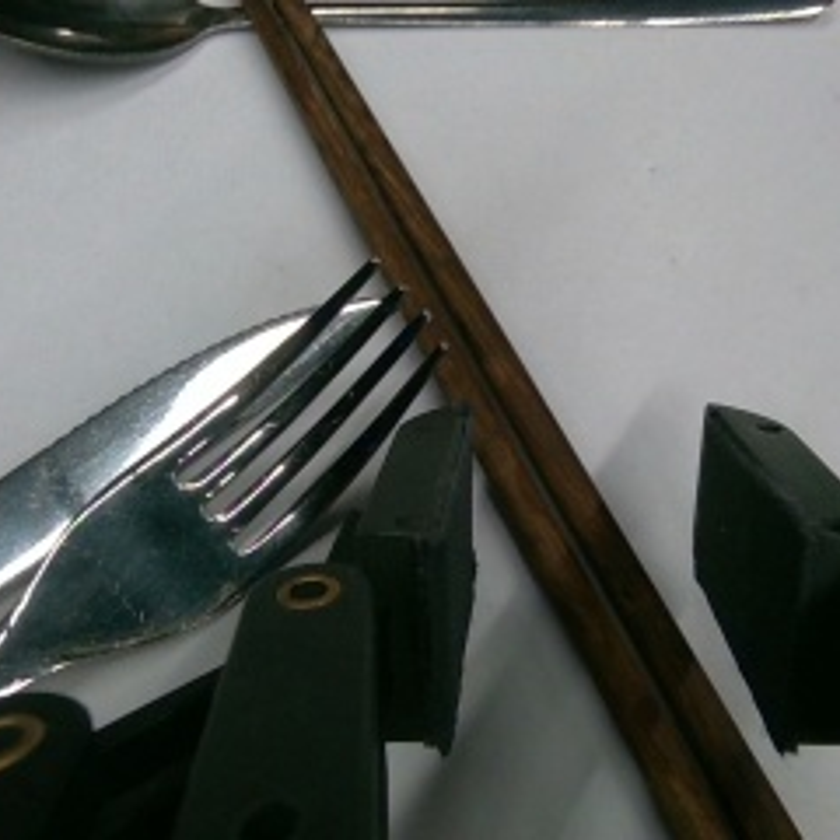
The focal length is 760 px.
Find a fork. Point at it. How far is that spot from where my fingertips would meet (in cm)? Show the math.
Where the fingertips would meet: pixel (586, 469), depth ~ 11.4 cm
Fork: pixel (169, 547), depth ~ 10.6 cm
Forward = object depth - fingertip depth = 10.6 - 11.4 = -0.8 cm
Right of the fingertips ~ -5.9 cm
Down from the fingertips ~ 1.0 cm
Total distance = sqrt(forward**2 + right**2 + down**2) = sqrt((-0.8)**2 + (-5.9)**2 + 1.0**2) = 6.0 cm
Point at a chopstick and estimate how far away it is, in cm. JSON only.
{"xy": [698, 764], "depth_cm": 9.0}
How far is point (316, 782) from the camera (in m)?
0.049
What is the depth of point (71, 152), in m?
0.133
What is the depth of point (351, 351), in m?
0.124
